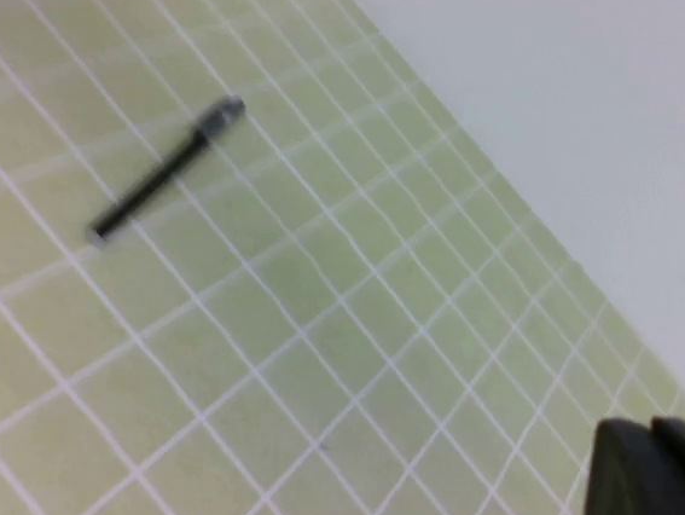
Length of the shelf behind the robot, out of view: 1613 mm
Prompt: Camera-to-surface at 29,412 range, in inches? Just the number.
Response: 11.7

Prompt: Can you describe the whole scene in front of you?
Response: I'm looking at a greenish surface marked with a grid of pale lines, with a plain whitish area beyond its edge at the upper right. A slim black pen-like object lies on the grid toward the upper left. Something dark, probably part of my gripper, pokes in at the lower right corner.

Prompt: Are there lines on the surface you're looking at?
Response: Yes, pale grid lines.

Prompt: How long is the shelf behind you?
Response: The shelf behind me is 1613 mm long.

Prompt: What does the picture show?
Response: A slim black object, which looks like a pen or marker, lies on a yellowish-green surface covered with a grid of pale lines.

Prompt: From this vantage point, how far off is the surface at 71,416, in inches? Just the number.
Response: 12.1

